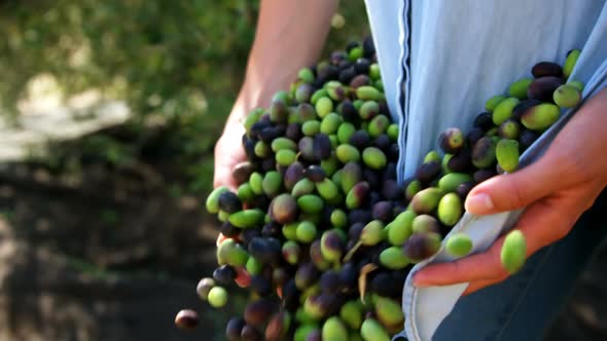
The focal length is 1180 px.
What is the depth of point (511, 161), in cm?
60.3
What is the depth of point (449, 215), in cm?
61.1
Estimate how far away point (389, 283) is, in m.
0.619
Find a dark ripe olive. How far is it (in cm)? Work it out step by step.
Position in the image: (544, 87)
Opposite edges: (527, 95), (563, 79)
Span in pixels = sqrt((563 - 527)^2 + (95 - 79)^2) = 39 px
Real span ≈ 2.1 cm
Depth = focal length * real span / span in pixels = 1180 * 2.1 / 39 = 63.5 cm
